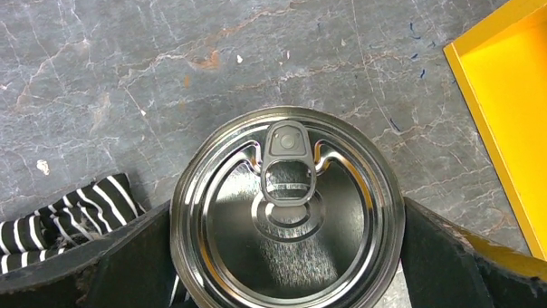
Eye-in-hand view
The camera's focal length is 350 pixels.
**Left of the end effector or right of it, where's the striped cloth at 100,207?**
left

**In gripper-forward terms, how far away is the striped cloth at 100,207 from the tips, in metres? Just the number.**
0.030

